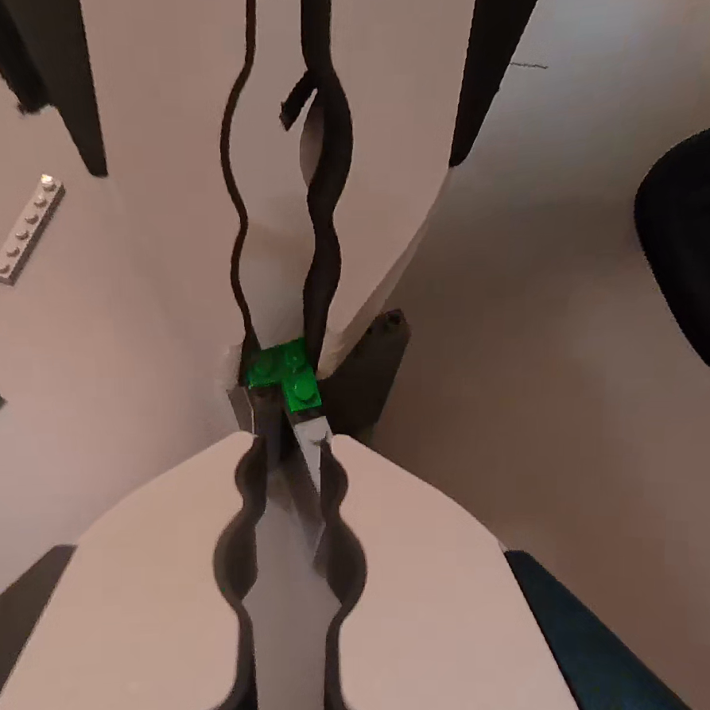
So how far away from us is the spot at (331, 273) in this picture?

~0.148 m

Measure the straight-line distance from the spot at (469, 75) to the spot at (203, 638).

~0.111 m

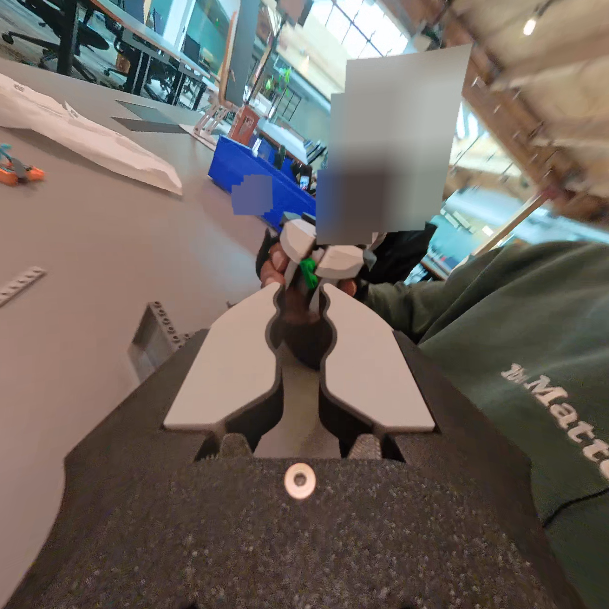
So how far away from us is the spot at (37, 459) in this picture?

~0.139 m

Measure the straight-line distance from the spot at (597, 64) to the spot at (41, 36).

~6.026 m

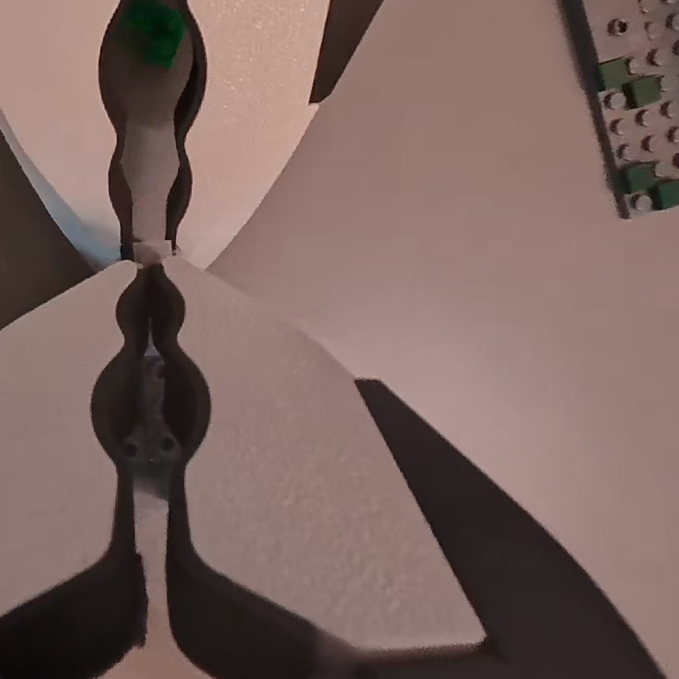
So how far away from us is the spot at (108, 97) in this picture?

~0.130 m

Measure the straight-line distance from the spot at (199, 183) to the spot at (621, 242).

~0.156 m

